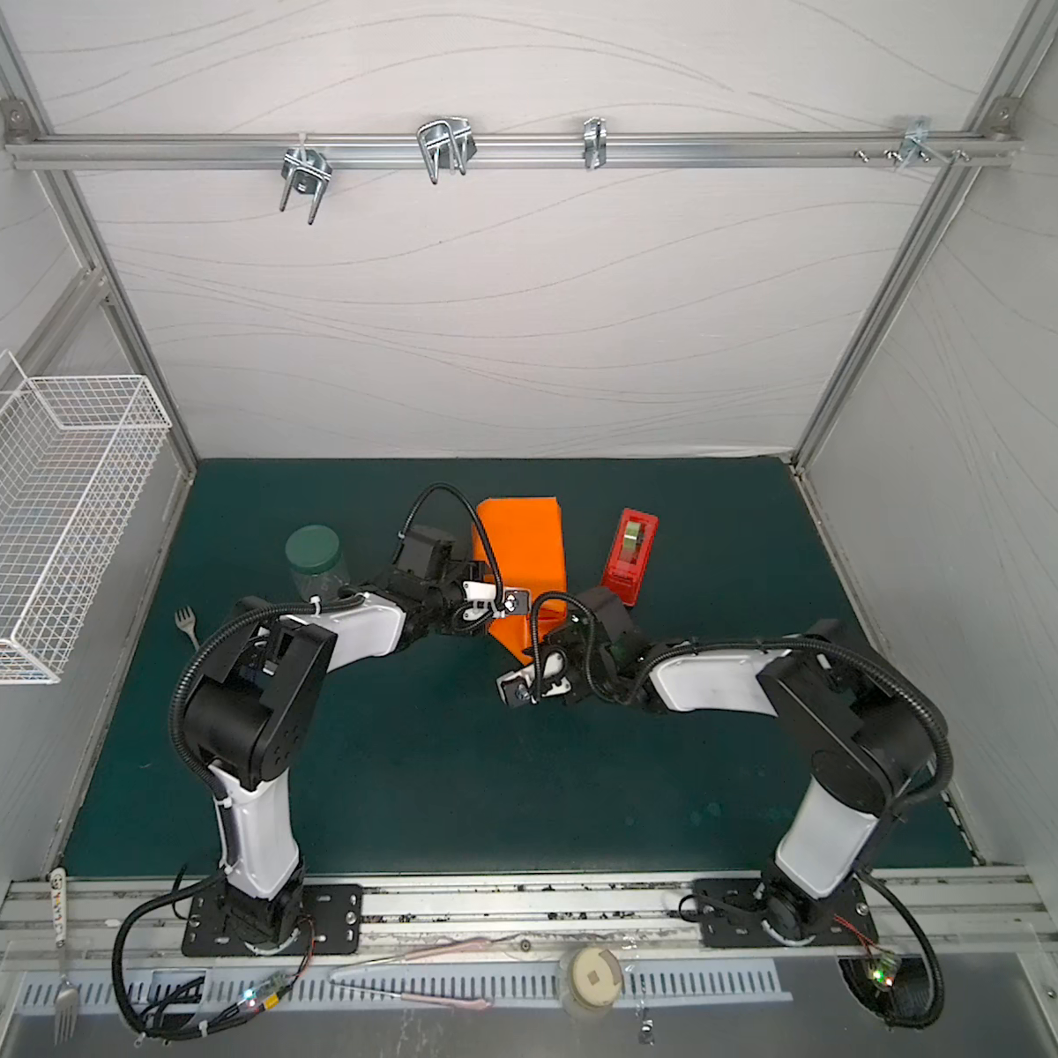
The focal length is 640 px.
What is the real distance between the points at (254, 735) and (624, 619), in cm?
45.1
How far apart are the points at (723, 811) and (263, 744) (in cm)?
62.6
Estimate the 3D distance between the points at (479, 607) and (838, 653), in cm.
44.3
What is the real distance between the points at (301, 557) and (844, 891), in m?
0.774
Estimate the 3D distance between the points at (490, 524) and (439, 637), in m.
0.225
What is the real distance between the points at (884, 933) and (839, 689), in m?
0.427
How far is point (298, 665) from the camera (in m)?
0.518
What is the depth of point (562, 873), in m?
0.797
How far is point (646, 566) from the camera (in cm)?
105.1
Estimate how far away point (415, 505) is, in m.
0.795
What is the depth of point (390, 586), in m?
0.793
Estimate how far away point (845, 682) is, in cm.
55.3
